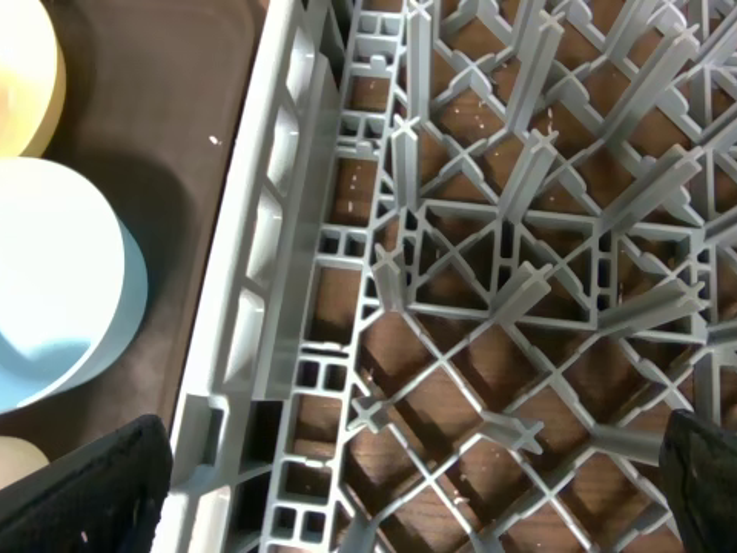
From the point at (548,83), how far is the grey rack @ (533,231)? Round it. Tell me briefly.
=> ~3 inches
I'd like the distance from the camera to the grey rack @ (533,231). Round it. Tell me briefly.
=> Somewhere near 10 inches.
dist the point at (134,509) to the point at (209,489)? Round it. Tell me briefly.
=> Around 3 inches, point to point.
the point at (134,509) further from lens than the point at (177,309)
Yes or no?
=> No.
